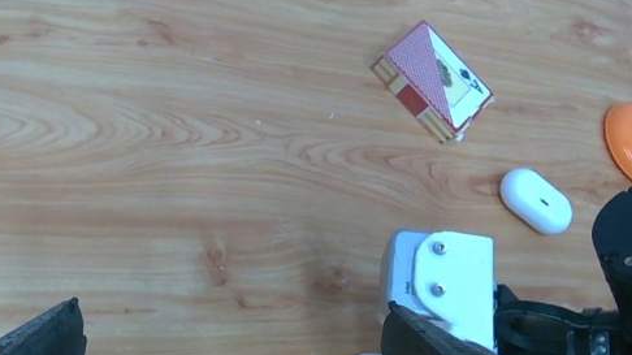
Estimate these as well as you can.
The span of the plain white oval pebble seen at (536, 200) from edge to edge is 39 millimeters.
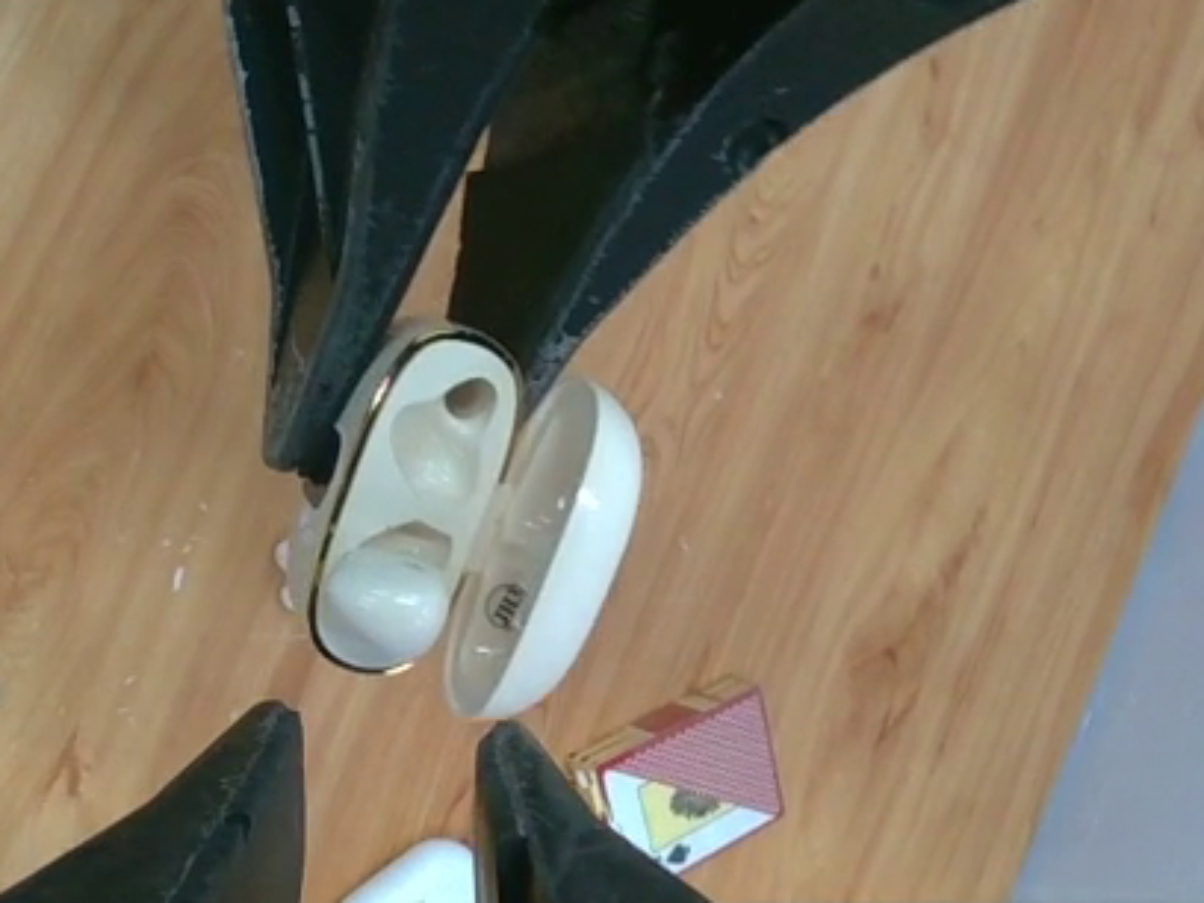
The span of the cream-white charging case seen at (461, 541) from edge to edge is 42 millimeters.
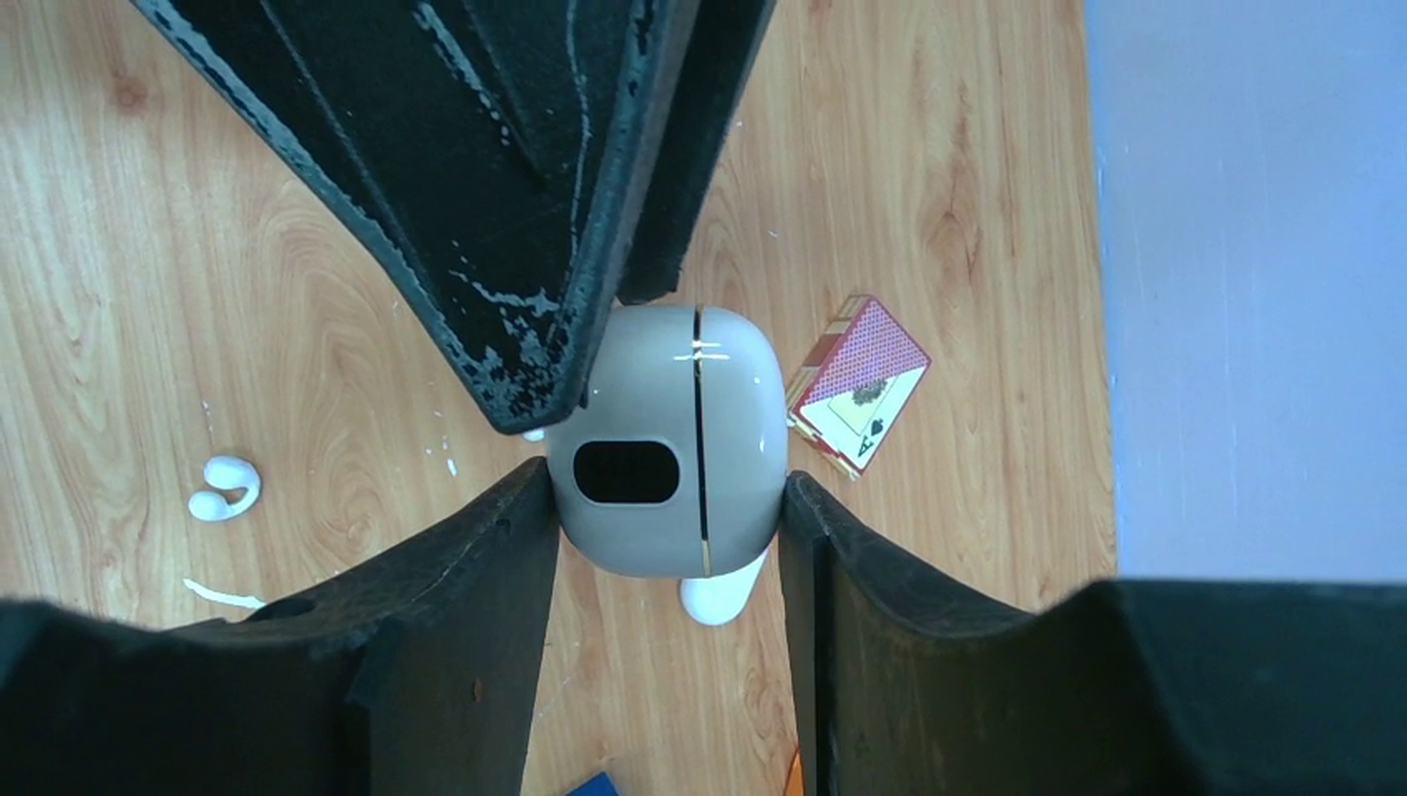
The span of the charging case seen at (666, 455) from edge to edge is 43 millimeters.
